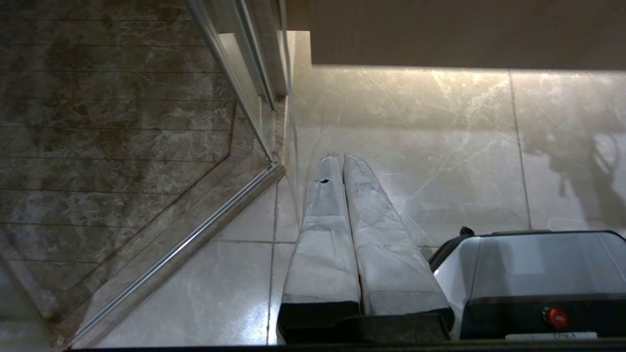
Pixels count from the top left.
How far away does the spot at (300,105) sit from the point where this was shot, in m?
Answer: ~0.809 metres.
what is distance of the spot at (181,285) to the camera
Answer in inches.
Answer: ~27.5 inches.
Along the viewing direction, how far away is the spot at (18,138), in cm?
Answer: ~78.2 centimetres.
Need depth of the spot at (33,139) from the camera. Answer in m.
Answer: ~0.779 metres.
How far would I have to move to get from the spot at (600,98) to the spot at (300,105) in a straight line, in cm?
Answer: ~76.2 centimetres.
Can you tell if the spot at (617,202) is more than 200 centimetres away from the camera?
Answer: No.
